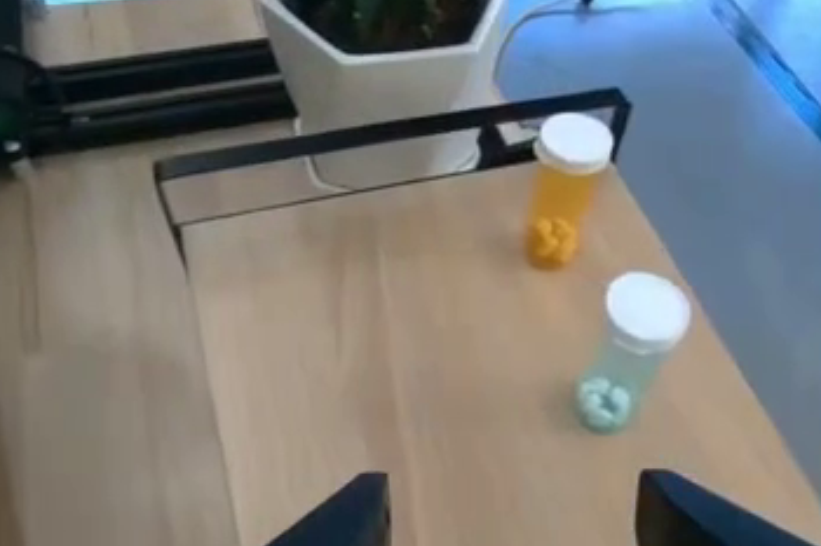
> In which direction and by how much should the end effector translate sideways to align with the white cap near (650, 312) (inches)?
Right 1.9 in
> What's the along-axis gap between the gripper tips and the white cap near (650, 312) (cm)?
About 12.4 cm
